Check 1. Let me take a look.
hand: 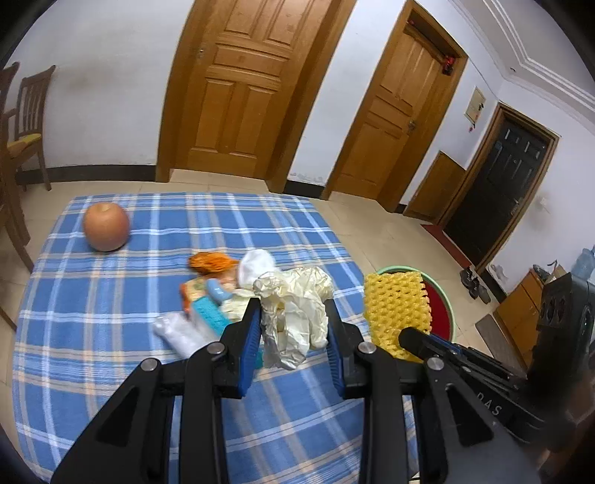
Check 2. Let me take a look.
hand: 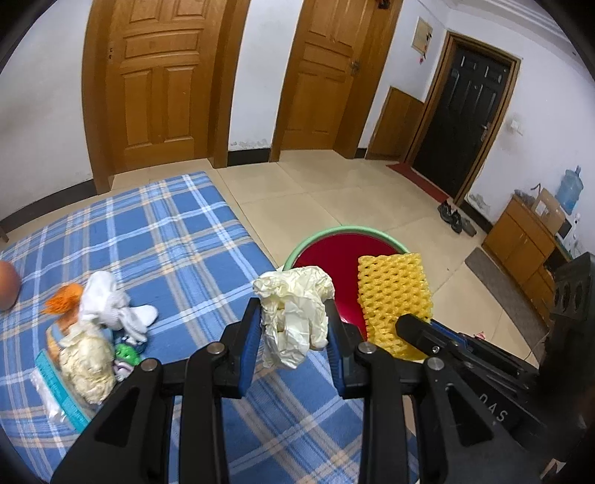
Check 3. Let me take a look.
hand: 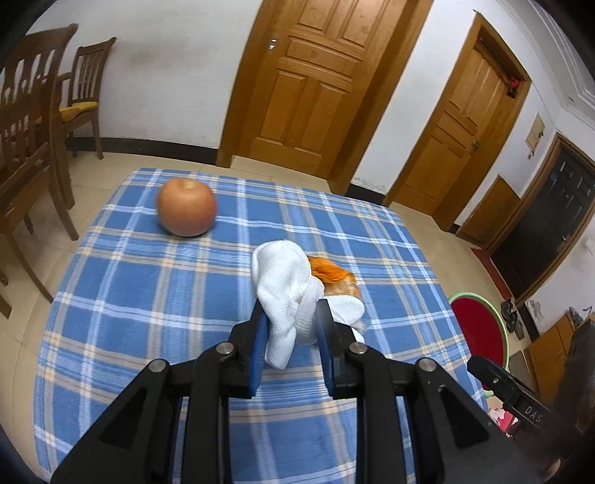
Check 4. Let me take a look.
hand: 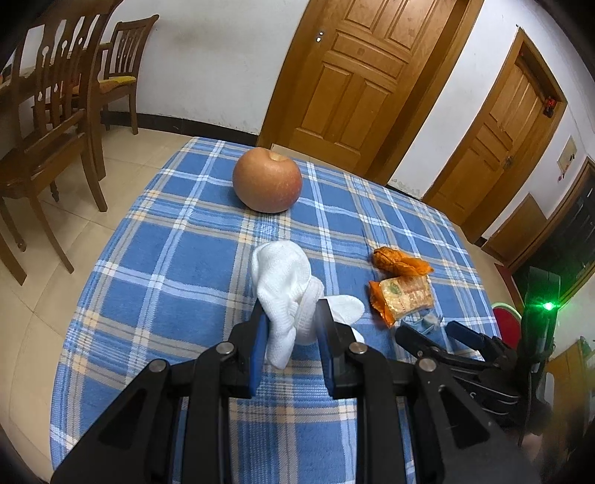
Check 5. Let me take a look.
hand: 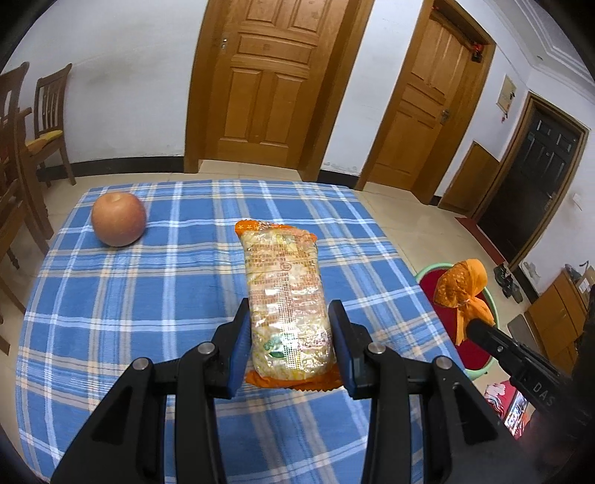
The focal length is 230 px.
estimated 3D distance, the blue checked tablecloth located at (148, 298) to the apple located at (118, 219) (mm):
98
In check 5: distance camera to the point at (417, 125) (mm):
1697
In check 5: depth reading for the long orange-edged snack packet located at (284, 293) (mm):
111
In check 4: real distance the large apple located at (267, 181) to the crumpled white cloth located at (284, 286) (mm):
131
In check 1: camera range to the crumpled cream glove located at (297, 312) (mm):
95
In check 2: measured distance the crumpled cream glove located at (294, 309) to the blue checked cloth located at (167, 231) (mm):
257
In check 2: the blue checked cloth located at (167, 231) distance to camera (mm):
280
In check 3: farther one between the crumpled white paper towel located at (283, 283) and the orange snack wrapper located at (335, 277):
orange snack wrapper
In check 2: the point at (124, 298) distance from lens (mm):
172
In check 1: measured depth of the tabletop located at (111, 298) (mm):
206
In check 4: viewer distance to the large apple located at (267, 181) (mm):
214
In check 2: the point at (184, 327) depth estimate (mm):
199
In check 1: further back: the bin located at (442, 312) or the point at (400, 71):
point at (400, 71)
